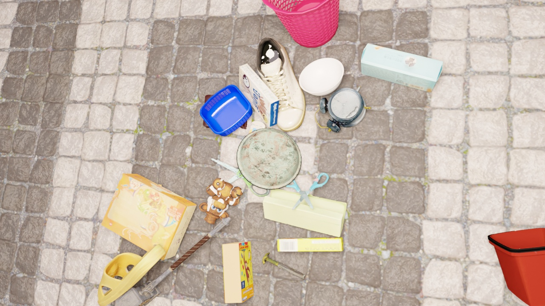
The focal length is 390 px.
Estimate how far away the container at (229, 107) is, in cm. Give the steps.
Opposite edges: (203, 123), (241, 92)
True span across the line of sight ≈ 12.3 cm
Apparent span = √((241 - 203)² + (123 - 92)²) = 49 px
Distance = focal length × true span / apparent span = 390 × 12.3 / 49 = 97.9 cm
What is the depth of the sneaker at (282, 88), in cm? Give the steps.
Opposite edges: (265, 37), (297, 128)
True span across the line of sight ≈ 23.3 cm
Apparent span = √((297 - 265)² + (128 - 37)²) = 96 px
Distance = focal length × true span / apparent span = 390 × 23.3 / 96 = 94.7 cm
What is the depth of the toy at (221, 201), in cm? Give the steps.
Opposite edges: (228, 182), (209, 223)
True span across the line of sight ≈ 11.0 cm
Apparent span = √((228 - 209)² + (223 - 182)²) = 45 px
Distance = focal length × true span / apparent span = 390 × 11.0 / 45 = 95.3 cm
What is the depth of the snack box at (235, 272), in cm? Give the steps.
Opposite edges: (235, 242), (239, 302)
True span across the line of sight ≈ 14.0 cm
Apparent span = √((239 - 235)² + (302 - 242)²) = 60 px
Distance = focal length × true span / apparent span = 390 × 14.0 / 60 = 91.0 cm
